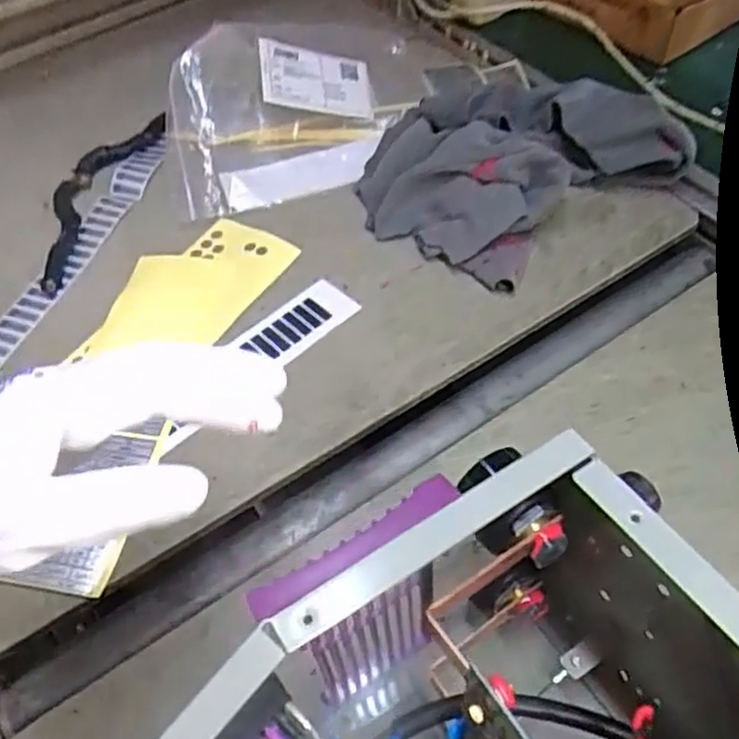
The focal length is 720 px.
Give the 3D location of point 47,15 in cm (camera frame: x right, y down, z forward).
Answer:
(-32.7, -36.0, 72.9)

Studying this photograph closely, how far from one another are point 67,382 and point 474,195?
401 mm

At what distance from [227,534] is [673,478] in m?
0.283

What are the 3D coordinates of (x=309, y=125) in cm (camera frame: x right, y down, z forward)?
(-5.7, -23.1, 68.1)

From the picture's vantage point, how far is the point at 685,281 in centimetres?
57.3

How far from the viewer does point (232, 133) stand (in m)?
0.671

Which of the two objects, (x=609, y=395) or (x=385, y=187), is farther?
(x=385, y=187)

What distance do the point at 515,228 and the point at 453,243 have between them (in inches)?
1.96

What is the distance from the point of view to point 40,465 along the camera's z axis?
0.832 ft

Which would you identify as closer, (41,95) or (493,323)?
(493,323)

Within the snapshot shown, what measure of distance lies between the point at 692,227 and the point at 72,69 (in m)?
0.635

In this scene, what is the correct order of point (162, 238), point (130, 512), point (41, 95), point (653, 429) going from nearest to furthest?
point (130, 512), point (653, 429), point (162, 238), point (41, 95)

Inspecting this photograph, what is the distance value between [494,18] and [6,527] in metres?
0.807

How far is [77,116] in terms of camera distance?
731 millimetres

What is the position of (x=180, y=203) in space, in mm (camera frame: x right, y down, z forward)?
(-160, -140, 608)

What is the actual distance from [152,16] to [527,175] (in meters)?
0.509

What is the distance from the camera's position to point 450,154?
0.595 m

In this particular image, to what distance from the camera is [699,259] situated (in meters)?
0.592

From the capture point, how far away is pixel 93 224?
0.619 meters

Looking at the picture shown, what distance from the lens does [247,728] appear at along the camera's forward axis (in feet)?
0.853

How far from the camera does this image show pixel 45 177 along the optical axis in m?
0.755

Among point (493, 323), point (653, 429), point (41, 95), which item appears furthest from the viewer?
point (41, 95)

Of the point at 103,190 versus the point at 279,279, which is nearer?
the point at 279,279
